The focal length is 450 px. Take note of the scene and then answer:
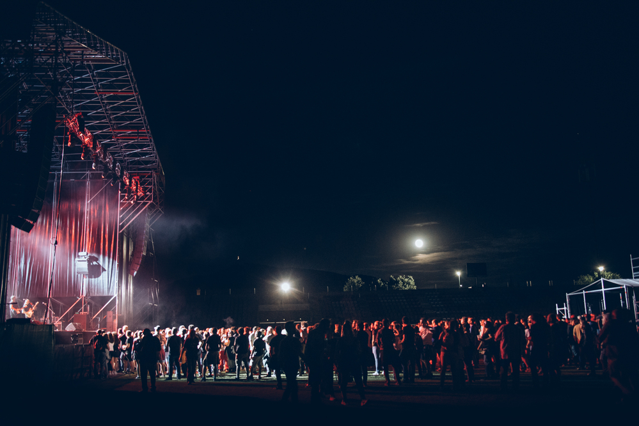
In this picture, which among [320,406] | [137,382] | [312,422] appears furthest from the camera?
[137,382]

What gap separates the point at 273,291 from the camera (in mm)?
48497

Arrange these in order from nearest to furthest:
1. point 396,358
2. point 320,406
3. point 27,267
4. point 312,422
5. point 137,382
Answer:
1. point 312,422
2. point 320,406
3. point 396,358
4. point 137,382
5. point 27,267

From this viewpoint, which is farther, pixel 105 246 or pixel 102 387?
pixel 105 246

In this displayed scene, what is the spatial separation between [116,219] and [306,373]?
18.6 m

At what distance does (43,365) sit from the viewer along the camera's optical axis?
473 inches

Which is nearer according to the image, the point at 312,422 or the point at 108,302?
the point at 312,422

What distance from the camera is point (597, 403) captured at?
8.02 metres

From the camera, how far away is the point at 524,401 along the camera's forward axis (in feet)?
27.7

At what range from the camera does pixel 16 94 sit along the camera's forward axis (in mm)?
14994

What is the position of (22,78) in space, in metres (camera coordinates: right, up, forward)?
(-8.89, 4.03, 13.55)

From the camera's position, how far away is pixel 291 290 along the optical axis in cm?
4846

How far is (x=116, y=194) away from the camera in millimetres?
29463

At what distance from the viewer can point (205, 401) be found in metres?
9.45

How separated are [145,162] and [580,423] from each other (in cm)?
2850

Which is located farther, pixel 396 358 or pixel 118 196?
pixel 118 196

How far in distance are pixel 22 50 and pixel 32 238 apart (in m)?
16.3

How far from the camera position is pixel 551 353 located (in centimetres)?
1012

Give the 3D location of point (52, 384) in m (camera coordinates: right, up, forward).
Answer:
(-7.61, -4.89, 12.88)

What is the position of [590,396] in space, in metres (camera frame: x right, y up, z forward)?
(5.27, -3.57, 8.78)

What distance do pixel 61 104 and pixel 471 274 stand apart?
43.5 m

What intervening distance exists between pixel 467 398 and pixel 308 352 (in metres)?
3.33

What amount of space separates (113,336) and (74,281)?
11855mm
